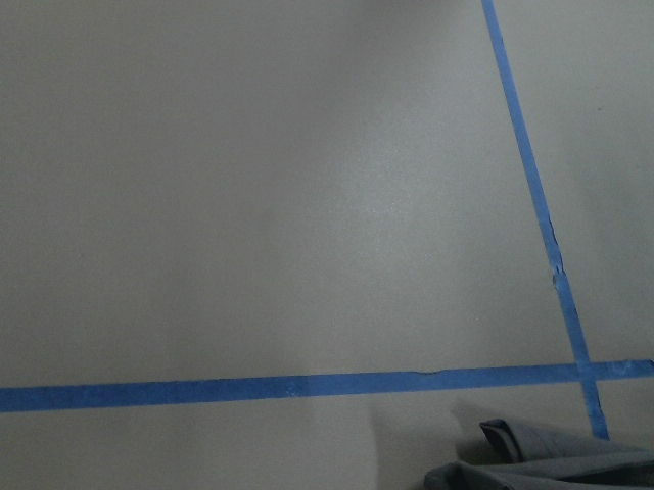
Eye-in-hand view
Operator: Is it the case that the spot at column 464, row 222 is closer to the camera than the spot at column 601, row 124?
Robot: yes
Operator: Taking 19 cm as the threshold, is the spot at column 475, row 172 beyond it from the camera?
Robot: yes
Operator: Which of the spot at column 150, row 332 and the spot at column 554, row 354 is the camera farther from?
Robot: spot at column 554, row 354
